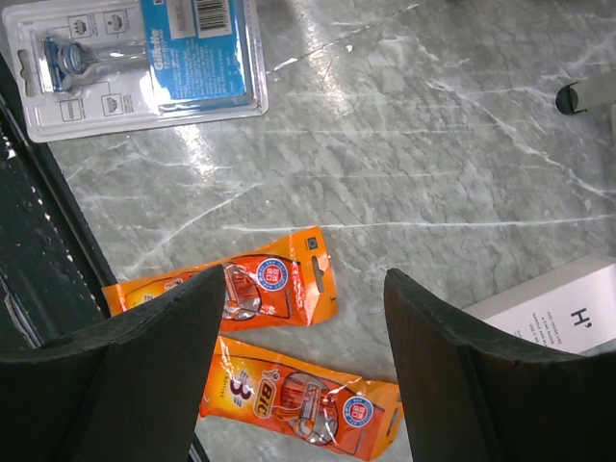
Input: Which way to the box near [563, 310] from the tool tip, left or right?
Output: right
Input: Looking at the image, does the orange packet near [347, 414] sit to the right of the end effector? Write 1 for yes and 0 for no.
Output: 1
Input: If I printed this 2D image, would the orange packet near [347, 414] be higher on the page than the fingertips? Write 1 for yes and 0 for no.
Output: 0
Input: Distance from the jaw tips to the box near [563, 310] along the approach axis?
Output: 55 mm
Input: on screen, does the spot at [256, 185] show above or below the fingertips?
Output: above
